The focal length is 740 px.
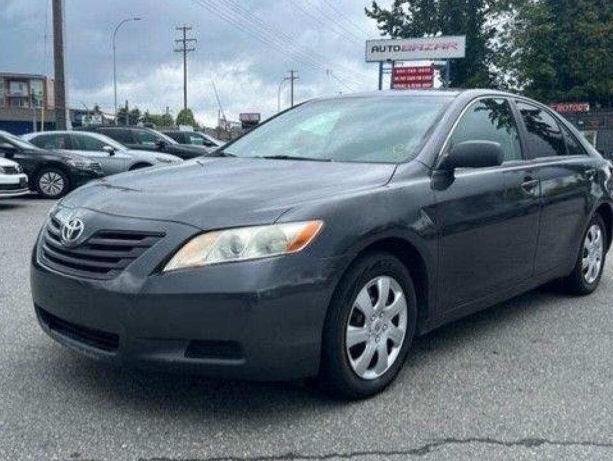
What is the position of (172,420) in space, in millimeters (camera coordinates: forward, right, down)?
(3240, -595, 842)

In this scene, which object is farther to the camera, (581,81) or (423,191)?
(581,81)

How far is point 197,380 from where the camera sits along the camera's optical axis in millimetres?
3706

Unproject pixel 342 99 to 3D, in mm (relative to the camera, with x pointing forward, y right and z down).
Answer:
(4963, 241, -874)

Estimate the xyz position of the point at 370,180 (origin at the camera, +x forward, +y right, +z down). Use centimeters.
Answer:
(365, 32, -25)

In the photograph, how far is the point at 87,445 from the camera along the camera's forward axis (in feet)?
9.79

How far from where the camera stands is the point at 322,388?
3.40 m

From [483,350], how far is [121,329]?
2.25m

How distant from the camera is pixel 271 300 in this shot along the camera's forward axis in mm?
3028

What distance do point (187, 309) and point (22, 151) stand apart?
1263 cm

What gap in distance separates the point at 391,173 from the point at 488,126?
1.24 metres

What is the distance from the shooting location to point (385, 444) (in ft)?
9.94

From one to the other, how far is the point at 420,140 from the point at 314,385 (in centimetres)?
151

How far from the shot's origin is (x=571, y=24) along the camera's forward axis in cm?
3998

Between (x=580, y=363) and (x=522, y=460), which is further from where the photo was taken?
(x=580, y=363)

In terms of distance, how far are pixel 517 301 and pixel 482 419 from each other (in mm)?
2488

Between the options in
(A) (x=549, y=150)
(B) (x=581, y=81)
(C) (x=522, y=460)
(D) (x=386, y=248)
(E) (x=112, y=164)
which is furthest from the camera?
(B) (x=581, y=81)

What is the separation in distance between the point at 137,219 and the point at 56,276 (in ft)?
1.68

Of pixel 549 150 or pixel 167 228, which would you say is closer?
pixel 167 228

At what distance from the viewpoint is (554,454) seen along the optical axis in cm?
297

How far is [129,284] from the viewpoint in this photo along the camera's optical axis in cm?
307

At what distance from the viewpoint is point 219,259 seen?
10.0 ft

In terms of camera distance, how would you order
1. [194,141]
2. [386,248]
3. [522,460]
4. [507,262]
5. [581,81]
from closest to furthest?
[522,460], [386,248], [507,262], [194,141], [581,81]
